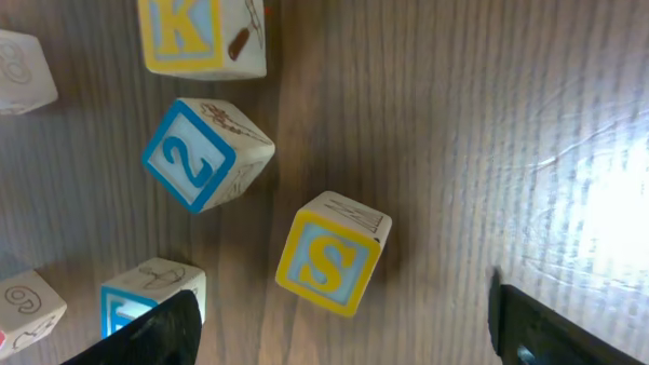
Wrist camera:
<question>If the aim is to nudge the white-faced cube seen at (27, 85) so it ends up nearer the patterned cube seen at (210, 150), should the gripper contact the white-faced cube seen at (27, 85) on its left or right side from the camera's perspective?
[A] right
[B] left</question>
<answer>[B] left</answer>
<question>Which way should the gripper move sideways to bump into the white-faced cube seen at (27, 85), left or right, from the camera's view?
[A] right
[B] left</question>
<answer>[B] left</answer>
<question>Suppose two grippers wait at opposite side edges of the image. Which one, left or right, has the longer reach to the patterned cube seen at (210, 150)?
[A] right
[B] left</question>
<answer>[A] right</answer>
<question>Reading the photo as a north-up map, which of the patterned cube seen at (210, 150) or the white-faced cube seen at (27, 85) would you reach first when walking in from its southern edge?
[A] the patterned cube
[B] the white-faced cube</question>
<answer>[A] the patterned cube</answer>
